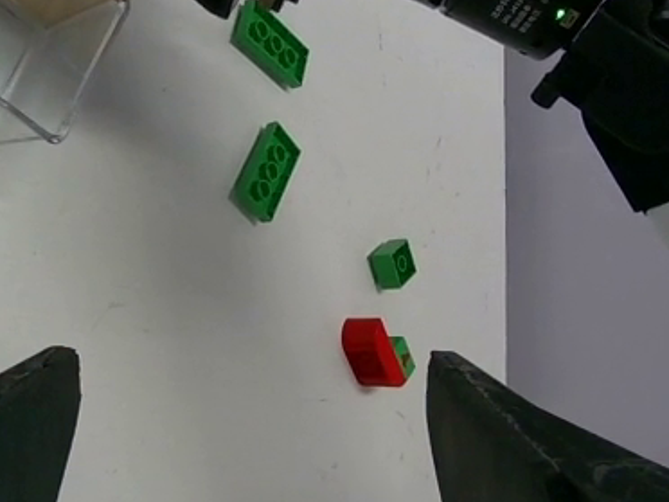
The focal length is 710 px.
Input: What's the depth of the spot at pixel (292, 69) in this frame?
Output: 0.515 m.
Input: Camera-to-spot at pixel (522, 184) range?
Output: 0.898 m.
Input: Guess how far the spot at pixel (401, 29) is from the lens.
Output: 0.670 m.
Input: Tell me how far into the scene the spot at pixel (594, 304) sits, measured from the camera.
Output: 0.828 m.
